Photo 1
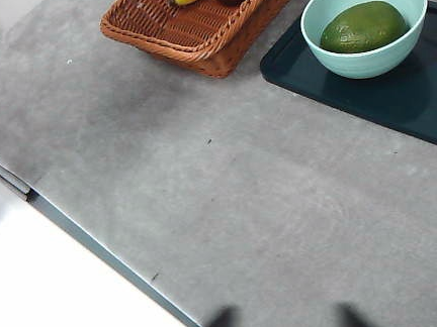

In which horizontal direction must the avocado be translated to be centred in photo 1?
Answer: left
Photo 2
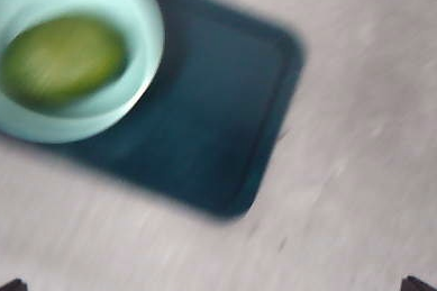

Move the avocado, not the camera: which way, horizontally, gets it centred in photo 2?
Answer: right
